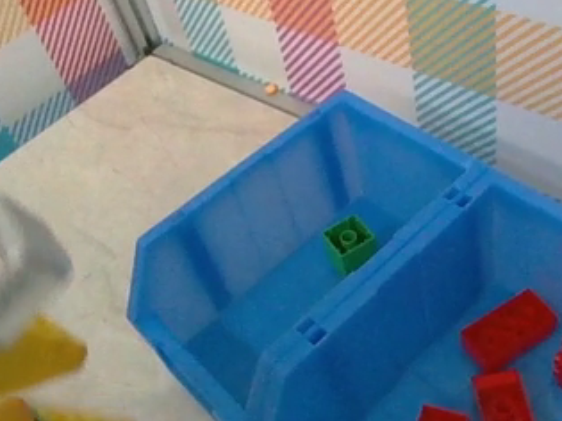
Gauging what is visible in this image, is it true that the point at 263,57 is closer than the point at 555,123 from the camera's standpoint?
No

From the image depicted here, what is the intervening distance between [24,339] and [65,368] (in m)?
0.04

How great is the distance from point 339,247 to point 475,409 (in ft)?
0.54

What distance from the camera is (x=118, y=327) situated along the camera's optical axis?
60.8 centimetres

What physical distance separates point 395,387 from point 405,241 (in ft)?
0.40

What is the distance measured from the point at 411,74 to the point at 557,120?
14.7 cm

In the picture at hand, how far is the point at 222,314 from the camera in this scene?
58.4 centimetres

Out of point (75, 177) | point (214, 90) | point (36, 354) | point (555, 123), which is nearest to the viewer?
point (36, 354)

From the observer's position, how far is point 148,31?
92.1 centimetres

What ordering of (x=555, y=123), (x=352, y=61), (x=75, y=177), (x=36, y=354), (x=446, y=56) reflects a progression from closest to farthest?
(x=36, y=354), (x=555, y=123), (x=446, y=56), (x=352, y=61), (x=75, y=177)

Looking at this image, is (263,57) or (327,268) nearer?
(327,268)

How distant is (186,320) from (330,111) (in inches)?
7.79

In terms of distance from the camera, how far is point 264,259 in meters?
0.59

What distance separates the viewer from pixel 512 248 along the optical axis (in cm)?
49.0

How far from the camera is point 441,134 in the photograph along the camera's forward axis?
65.8 centimetres

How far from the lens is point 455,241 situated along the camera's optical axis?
0.47 meters

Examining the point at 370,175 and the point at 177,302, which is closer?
the point at 177,302

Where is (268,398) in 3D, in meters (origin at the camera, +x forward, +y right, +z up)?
(0.418, -0.006, -0.109)

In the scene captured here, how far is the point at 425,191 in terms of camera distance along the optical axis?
1.777ft

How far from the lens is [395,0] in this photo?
581 millimetres

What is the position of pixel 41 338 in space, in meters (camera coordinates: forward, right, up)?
(0.352, -0.112, -0.060)

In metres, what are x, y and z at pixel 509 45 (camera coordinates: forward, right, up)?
(0.525, 0.179, 0.129)

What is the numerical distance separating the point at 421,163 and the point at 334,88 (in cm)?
23.4
